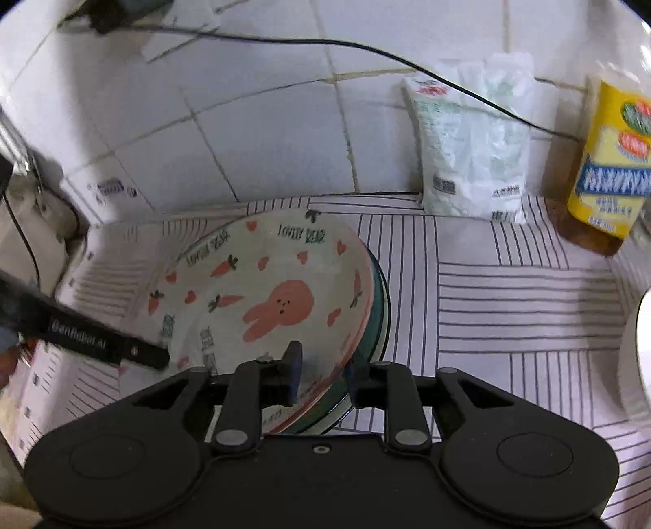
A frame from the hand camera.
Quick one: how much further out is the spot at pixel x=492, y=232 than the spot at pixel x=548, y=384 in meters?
0.09
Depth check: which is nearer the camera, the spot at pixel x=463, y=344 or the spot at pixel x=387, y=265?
spot at pixel x=463, y=344
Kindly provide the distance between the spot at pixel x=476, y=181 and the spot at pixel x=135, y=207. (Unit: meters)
0.45
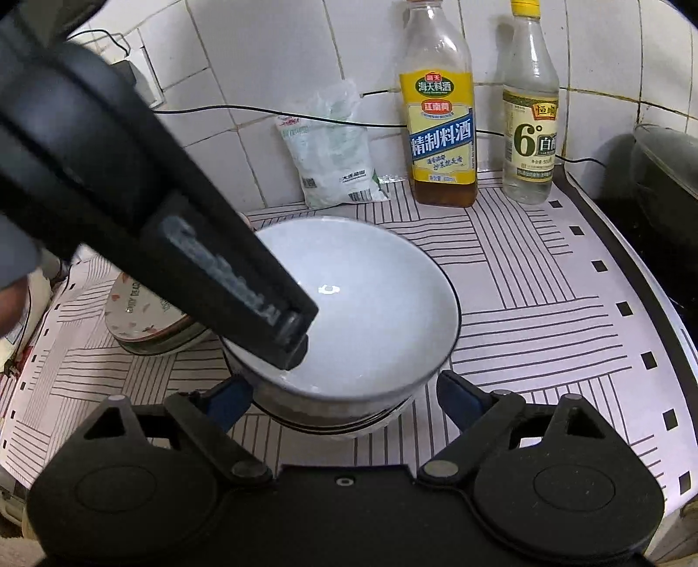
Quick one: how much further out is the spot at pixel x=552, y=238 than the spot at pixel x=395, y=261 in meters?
0.13
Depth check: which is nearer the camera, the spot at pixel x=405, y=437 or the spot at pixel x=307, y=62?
spot at pixel x=405, y=437
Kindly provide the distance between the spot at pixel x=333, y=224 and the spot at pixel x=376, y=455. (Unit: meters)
0.14
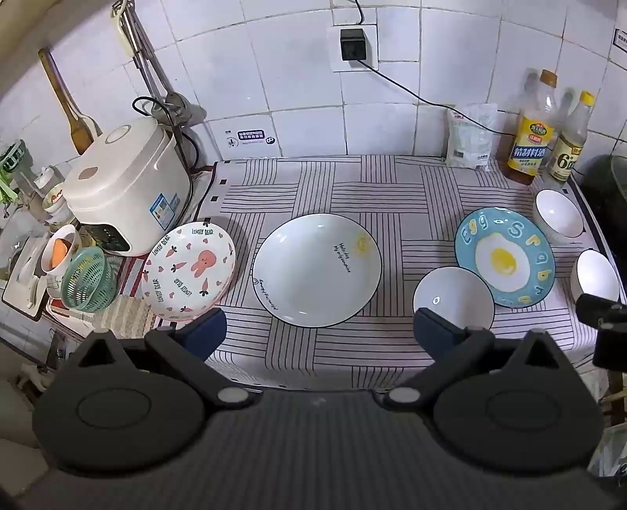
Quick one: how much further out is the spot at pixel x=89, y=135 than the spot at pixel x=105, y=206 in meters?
0.15
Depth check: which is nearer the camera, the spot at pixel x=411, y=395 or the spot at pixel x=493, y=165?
spot at pixel x=411, y=395
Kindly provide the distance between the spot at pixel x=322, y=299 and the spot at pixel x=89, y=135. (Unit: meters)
0.68
